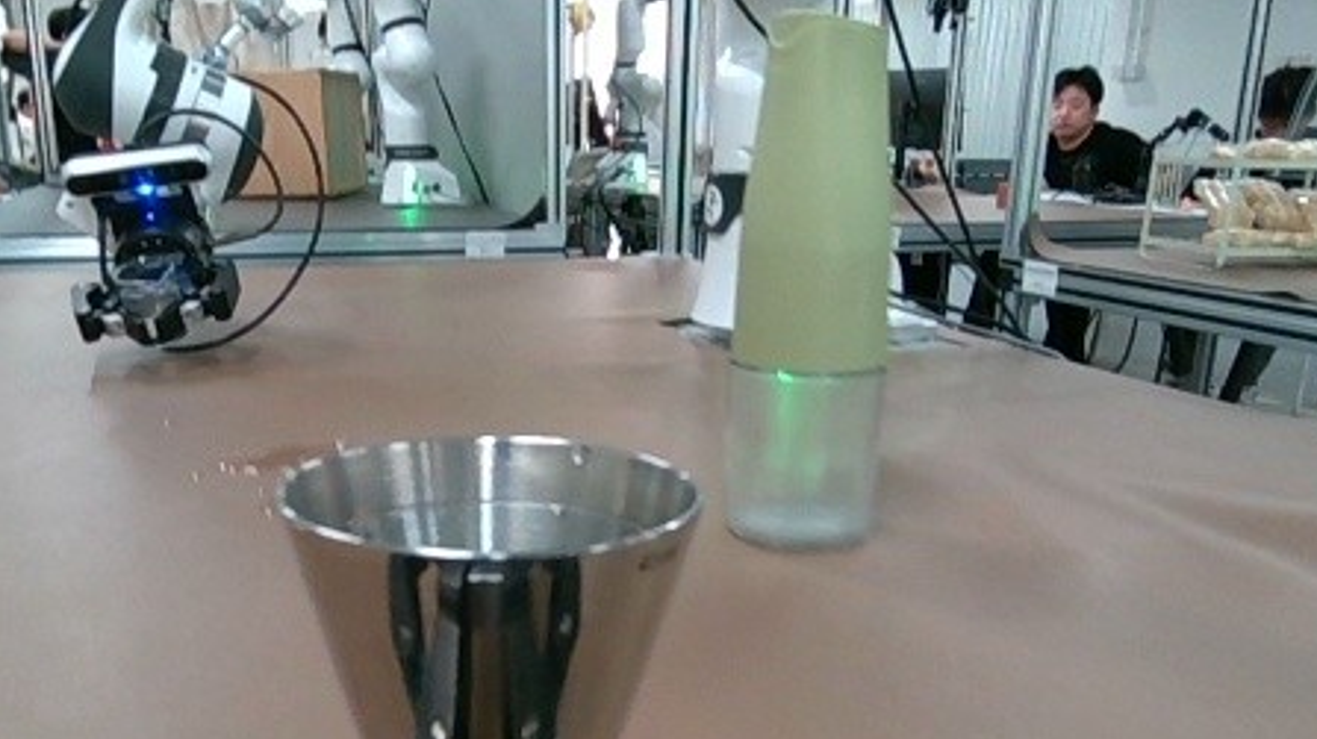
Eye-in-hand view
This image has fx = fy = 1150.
In reality, the bottle near <814, 248> is 6.5 cm wide.
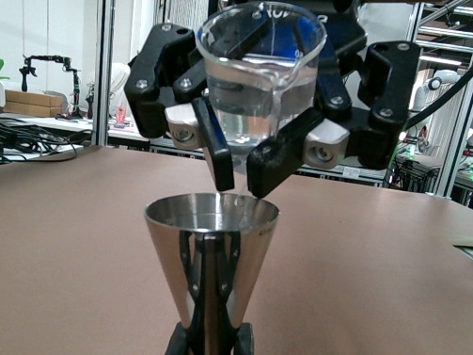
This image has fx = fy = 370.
In reality, the cup near <261, 47> is 5.0 cm wide.
